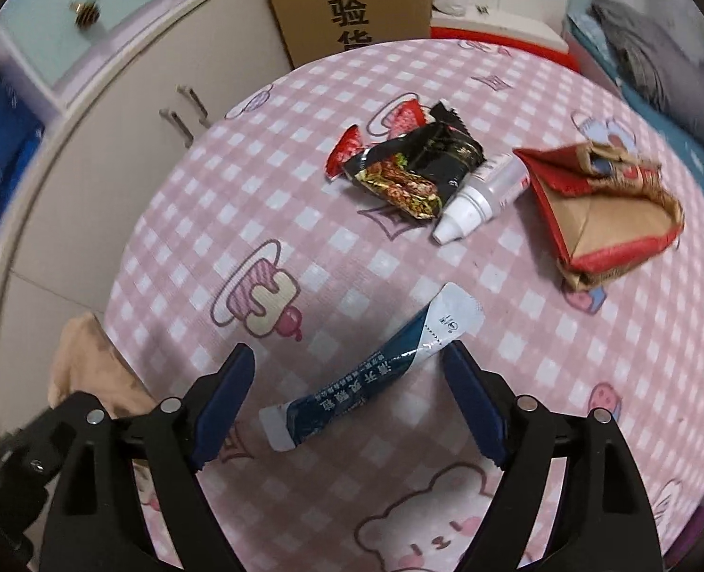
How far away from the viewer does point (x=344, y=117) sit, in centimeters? 17.5 centimeters
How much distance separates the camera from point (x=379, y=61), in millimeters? 194 millimeters
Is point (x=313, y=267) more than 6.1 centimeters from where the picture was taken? yes
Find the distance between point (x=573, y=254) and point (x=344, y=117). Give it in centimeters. 16.3 centimeters
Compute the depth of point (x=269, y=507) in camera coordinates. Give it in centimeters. 10.9 centimeters
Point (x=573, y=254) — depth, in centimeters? 10.2 centimeters
